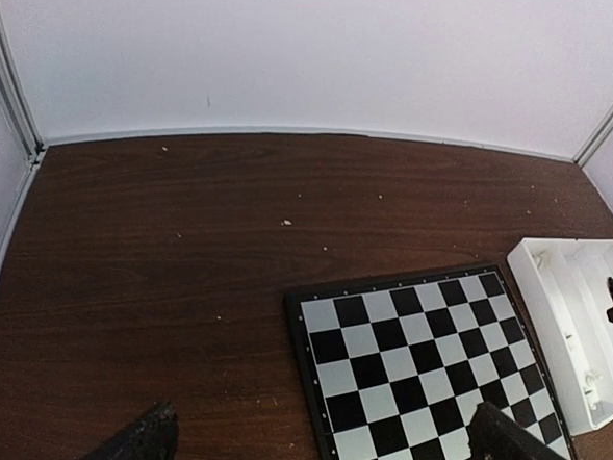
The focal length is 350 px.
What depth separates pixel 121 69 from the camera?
41.5cm

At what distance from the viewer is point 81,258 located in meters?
0.341

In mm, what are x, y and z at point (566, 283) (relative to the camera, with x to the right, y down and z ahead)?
(375, 74, 404)

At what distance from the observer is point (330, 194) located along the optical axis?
457mm

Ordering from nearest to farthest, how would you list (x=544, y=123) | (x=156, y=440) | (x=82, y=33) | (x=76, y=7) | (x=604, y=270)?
(x=156, y=440) → (x=76, y=7) → (x=82, y=33) → (x=604, y=270) → (x=544, y=123)

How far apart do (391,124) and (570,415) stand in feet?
1.710

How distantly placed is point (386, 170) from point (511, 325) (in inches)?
11.05

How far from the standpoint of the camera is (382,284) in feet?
1.194

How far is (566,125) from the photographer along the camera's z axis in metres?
0.621

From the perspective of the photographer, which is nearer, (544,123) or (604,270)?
(604,270)

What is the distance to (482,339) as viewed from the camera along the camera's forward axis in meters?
0.336

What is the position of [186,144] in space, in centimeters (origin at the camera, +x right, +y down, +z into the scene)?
(-17.3, -12.5, 47.8)

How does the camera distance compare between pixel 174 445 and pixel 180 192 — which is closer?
pixel 174 445

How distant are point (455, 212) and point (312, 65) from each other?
0.977 feet

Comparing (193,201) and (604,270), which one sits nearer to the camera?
(193,201)

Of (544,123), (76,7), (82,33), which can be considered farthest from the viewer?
(544,123)

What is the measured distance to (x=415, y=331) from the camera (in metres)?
0.334

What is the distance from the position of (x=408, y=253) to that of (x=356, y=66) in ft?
0.938

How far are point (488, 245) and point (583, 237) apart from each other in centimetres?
26.0

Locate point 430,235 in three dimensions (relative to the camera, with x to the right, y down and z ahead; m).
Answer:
(0.162, 0.007, 0.440)

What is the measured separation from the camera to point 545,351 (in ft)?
1.138

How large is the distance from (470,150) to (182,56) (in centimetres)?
51.2

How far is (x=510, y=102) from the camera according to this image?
0.563 metres
